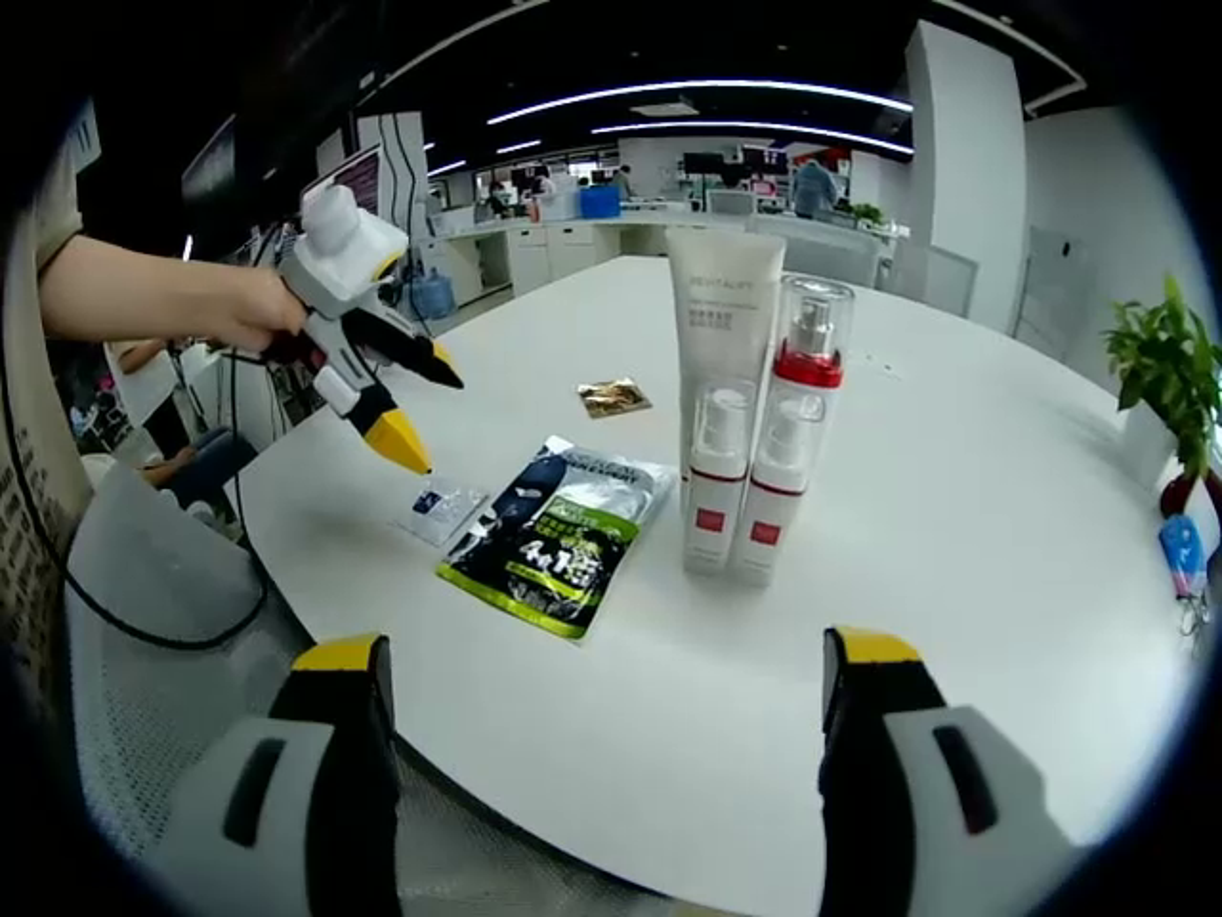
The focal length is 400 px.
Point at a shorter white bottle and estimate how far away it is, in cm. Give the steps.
Location: (718, 459)
Endpoints: (689, 477), (744, 484)
Apparent size = √((744 − 689)² + (484 − 477)²) = 55 px
Real size ≈ 2.7 cm
Depth = focal length × real size ÷ apparent size = 400 × 2.7 ÷ 55 = 19.6 cm
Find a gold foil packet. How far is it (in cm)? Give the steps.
Location: (604, 400)
Endpoints: (582, 402), (643, 393)
Apparent size = √((643 − 582)² + (402 − 393)²) = 62 px
Real size ≈ 6.4 cm
Depth = focal length × real size ÷ apparent size = 400 × 6.4 ÷ 62 = 41.3 cm
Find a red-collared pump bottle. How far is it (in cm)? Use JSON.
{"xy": [808, 371], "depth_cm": 17.6}
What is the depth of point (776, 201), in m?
3.480
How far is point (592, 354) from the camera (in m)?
0.512
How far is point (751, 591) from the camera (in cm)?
22.1
